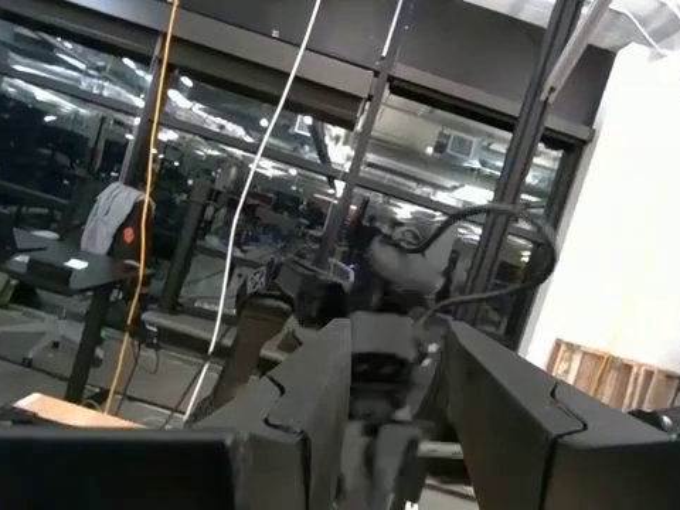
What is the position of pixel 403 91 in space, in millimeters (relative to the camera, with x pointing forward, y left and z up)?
(3609, -499, 1289)

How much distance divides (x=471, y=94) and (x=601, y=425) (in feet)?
12.410

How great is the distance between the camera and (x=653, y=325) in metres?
3.309

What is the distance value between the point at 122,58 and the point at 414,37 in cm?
217.2

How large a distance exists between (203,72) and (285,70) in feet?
1.970

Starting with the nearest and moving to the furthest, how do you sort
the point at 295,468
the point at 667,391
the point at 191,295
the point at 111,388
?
the point at 295,468 → the point at 191,295 → the point at 111,388 → the point at 667,391

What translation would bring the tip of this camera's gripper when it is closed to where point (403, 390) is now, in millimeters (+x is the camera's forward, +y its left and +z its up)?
(214, -31, -76)

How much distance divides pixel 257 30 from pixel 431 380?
3520mm

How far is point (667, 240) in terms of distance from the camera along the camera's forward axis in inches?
127.66

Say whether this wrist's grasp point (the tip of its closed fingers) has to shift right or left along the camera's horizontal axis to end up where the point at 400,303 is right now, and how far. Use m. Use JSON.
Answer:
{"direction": "right", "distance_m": 0.034}

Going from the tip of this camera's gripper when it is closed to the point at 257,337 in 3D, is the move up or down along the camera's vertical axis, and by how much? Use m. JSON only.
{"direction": "down", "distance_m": 0.100}

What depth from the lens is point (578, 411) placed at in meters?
0.063

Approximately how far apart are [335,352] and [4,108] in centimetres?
426.3

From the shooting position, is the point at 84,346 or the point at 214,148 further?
the point at 214,148

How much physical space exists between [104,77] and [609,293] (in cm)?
411.4

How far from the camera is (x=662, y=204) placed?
325.2cm

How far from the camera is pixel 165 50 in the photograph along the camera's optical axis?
130.71 inches

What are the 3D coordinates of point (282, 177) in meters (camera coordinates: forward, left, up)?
(3.590, 0.443, 0.599)

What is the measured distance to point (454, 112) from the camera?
144.01 inches

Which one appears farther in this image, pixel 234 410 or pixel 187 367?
pixel 187 367

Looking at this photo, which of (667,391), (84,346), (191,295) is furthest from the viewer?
(667,391)

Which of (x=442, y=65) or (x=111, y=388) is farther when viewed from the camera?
(x=442, y=65)

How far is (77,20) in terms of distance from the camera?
10.712 ft

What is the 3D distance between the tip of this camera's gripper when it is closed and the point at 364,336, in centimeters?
20.5

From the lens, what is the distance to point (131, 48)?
3.310 metres

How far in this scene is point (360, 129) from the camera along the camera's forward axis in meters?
3.569

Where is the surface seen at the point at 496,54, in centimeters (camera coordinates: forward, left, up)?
(348.0, -120.3, 153.8)
